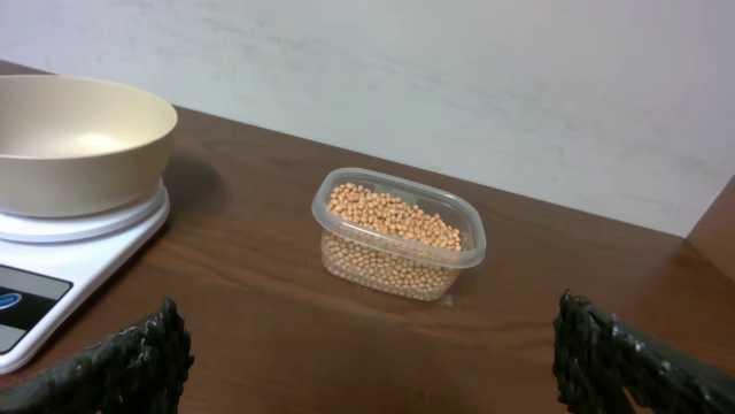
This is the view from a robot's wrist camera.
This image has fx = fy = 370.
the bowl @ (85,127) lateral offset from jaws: left 0.273 m
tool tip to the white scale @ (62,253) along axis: 0.164 m
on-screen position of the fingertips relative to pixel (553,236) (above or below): below
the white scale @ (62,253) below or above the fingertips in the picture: above
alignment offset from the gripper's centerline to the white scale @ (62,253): left 0.228 m and down 0.077 m
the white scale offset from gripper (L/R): left 0.228 m
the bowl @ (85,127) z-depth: 0.359 m
